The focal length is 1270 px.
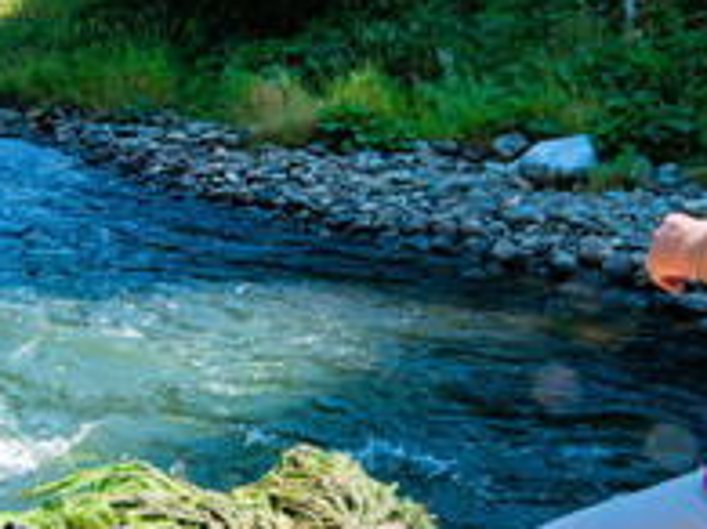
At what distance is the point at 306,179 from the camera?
13.7 meters

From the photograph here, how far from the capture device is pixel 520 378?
8031 millimetres

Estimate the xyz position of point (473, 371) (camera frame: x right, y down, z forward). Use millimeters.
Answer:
(734, 700, 8166)

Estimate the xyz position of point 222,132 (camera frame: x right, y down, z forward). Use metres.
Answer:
(-1.73, -1.66, 16.41)

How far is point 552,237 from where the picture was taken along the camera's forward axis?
1092cm

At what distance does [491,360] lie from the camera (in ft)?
27.5

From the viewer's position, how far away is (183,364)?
8301 millimetres

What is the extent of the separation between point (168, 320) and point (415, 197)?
392 cm

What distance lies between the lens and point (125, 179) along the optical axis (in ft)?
50.0

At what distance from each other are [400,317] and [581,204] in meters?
2.77

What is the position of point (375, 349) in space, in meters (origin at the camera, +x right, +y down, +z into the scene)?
(0.12, 0.59, 8.62)

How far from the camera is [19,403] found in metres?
7.51

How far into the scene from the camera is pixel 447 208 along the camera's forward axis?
1202cm

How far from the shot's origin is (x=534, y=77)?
1503cm

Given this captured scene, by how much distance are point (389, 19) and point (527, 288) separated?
954 centimetres

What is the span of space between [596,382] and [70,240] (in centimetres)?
579
